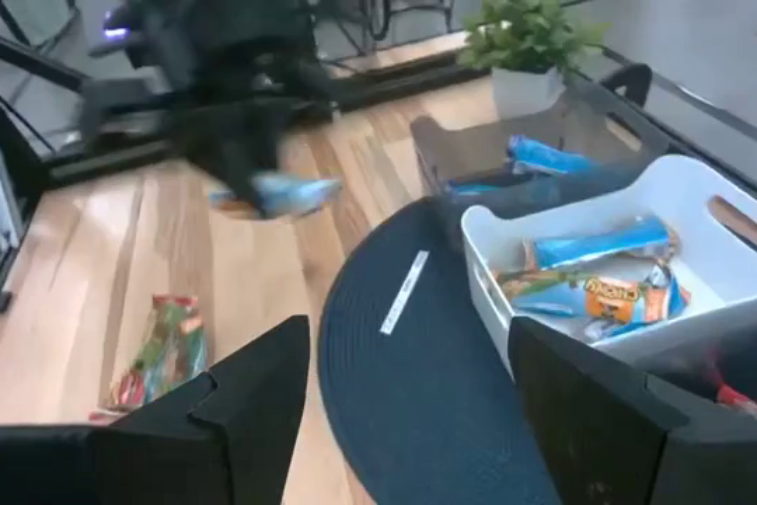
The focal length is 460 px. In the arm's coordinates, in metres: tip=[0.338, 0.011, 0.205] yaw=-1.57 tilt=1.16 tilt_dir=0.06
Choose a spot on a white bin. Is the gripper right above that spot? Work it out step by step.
White bin: pixel (747, 285)
Where the gripper would land: below the picture
Gap right in the picture ≈ 0.239 m
Gap up in the picture ≈ 0.153 m
Picture right, in the arm's axes = (cos(yaw), sin(yaw)) = (cos(-1.57), sin(-1.57)) = (0.001, -1.000)
Picture up, in the arm's axes = (-sin(yaw), cos(yaw)) = (1.000, 0.001)
Move = gap right * picture right + gap up * picture up = 0.239 * (0.001, -1.000) + 0.153 * (1.000, 0.001) = (0.153, -0.239) m
Target = tip + move = (0.338, 0.011) + (0.153, -0.239) = (0.491, -0.228) m
Length of the move = sqrt(0.153^2 + (-0.239)^2) = 0.284 m
Lined up (within 0.02 m)? 0.284 >= 0.02, so no
